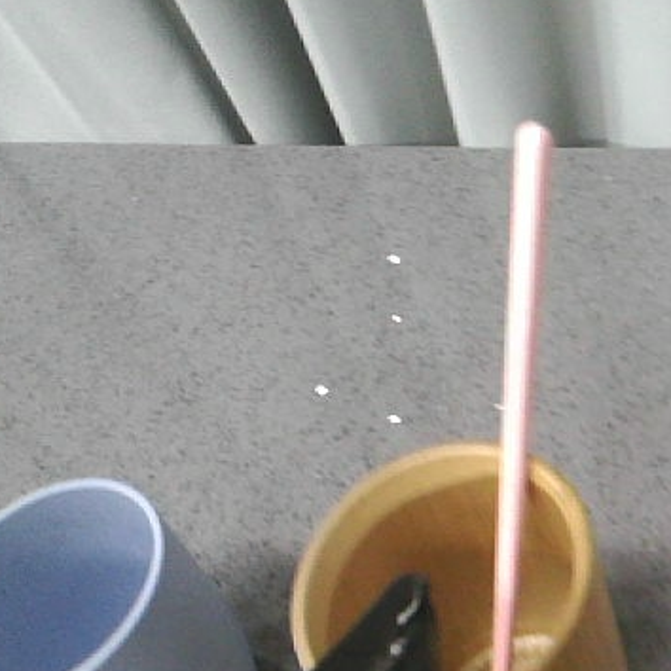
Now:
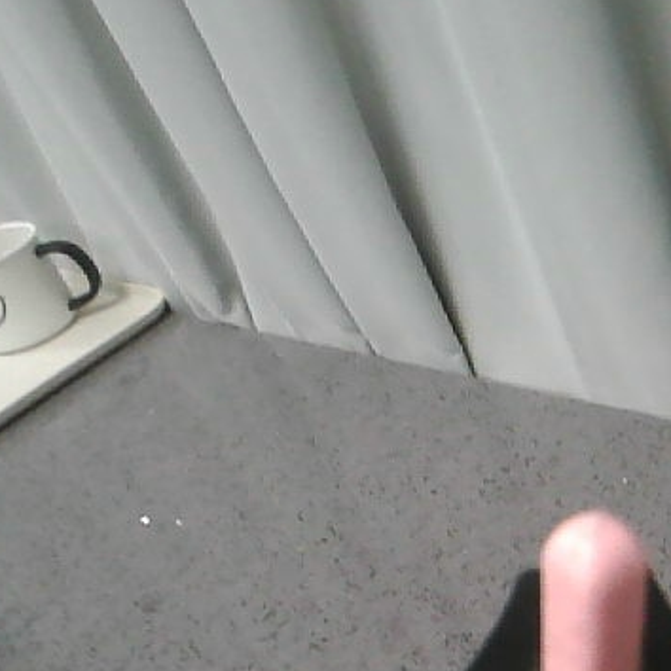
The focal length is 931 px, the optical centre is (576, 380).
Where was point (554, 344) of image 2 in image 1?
[47, 89]
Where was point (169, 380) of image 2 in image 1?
out of view
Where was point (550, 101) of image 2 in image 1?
out of view
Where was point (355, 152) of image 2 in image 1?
out of view
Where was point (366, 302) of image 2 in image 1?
out of view
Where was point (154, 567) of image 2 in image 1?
out of view
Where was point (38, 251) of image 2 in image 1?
out of view
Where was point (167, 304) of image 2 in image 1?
out of view
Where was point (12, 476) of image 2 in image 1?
out of view
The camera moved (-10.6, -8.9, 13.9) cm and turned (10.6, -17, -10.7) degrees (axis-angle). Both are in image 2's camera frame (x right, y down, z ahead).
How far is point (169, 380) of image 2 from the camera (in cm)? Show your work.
Same point in image 1: out of view, so can't triangulate
Depth by eye ≈ 73.9 cm
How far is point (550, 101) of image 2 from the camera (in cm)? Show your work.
Same point in image 1: out of view, so can't triangulate
Depth by eye ≈ 45.3 cm
